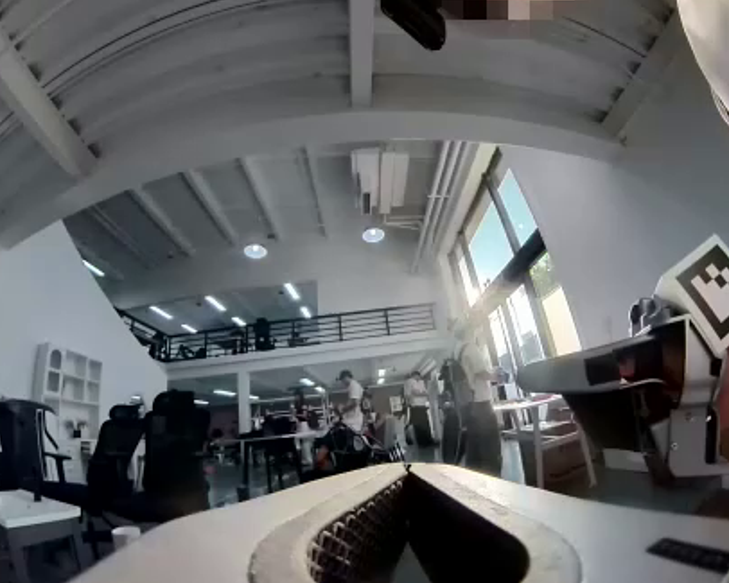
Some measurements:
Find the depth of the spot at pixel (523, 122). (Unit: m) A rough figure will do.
1.5 metres.
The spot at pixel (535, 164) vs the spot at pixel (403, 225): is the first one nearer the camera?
Yes.
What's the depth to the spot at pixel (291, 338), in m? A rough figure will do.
7.6 metres.
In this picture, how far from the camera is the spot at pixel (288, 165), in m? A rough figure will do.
6.3 metres.
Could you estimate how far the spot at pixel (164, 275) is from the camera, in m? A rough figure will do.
7.7 metres.
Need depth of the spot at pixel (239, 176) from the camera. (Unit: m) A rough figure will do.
6.3 metres.
